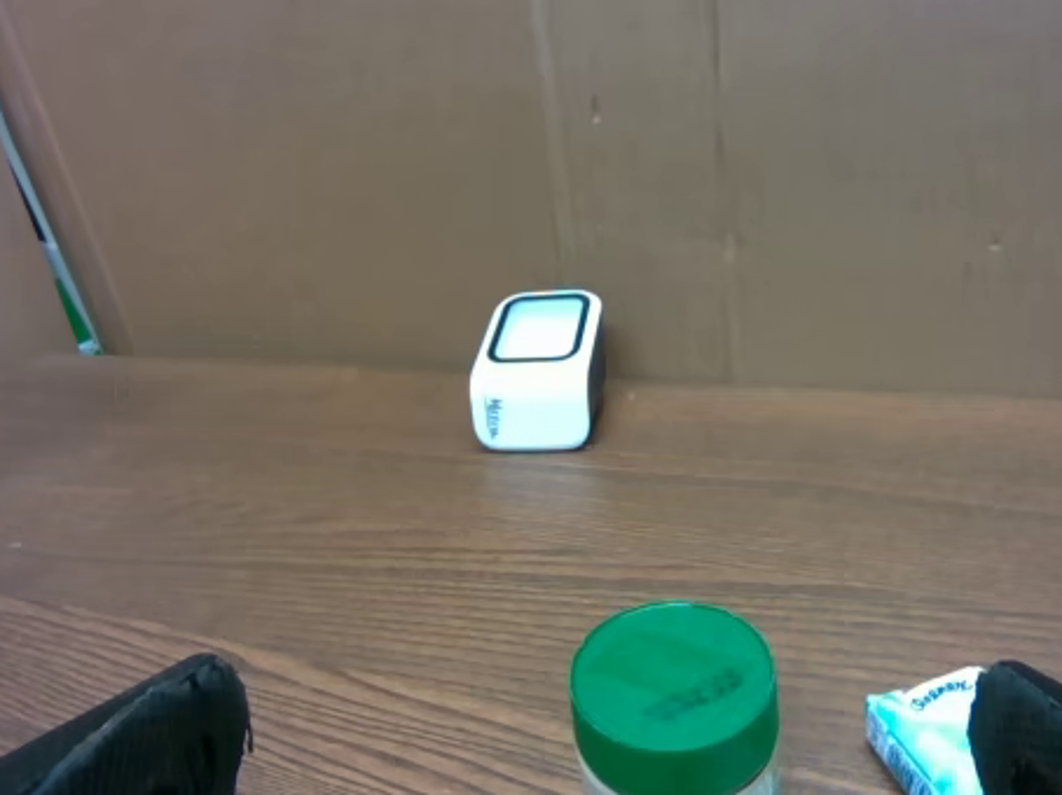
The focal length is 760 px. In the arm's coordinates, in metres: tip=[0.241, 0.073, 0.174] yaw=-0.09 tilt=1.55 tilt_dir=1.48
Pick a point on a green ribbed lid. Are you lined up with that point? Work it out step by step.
Green ribbed lid: at (674, 669)
Where the gripper would land if it went straight down: below the image
Gap right in the image ~ 0.009 m
Gap up in the image ~ 0.111 m
Image right, in the arm's axes = (cos(yaw), sin(yaw)) = (cos(-0.09), sin(-0.09)) = (0.996, -0.090)
Image up, in the arm's axes = (-sin(yaw), cos(yaw)) = (0.090, 0.996)
Move = gap right * image right + gap up * image up = 0.009 * (0.996, -0.090) + 0.111 * (0.090, 0.996) = (0.019, 0.110) m
New position = tip + move = (0.241, 0.073) + (0.019, 0.110) = (0.260, 0.183) m
Distance to move = sqrt(0.019**2 + 0.110**2) = 0.112 m
Lined up (within 0.02 m)? 0.112 >= 0.02, so no
